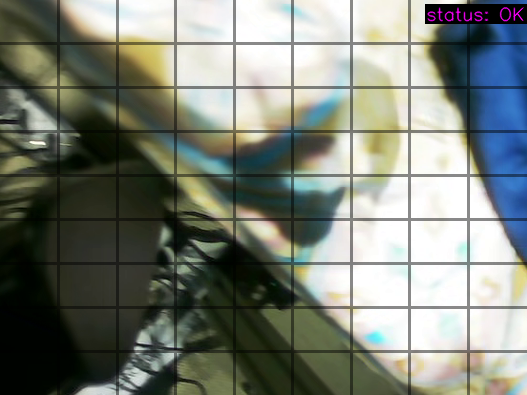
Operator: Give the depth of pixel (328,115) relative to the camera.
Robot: The depth is 0.166m.
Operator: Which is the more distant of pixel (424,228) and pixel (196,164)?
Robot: Farther: pixel (424,228)
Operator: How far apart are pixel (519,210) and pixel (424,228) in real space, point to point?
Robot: It's about 0.042m.
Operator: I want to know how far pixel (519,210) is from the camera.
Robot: 0.190m, roughly.
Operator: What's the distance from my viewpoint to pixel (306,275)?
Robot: Approximately 0.174m.
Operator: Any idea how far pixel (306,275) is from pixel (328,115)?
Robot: I'd say 0.053m.
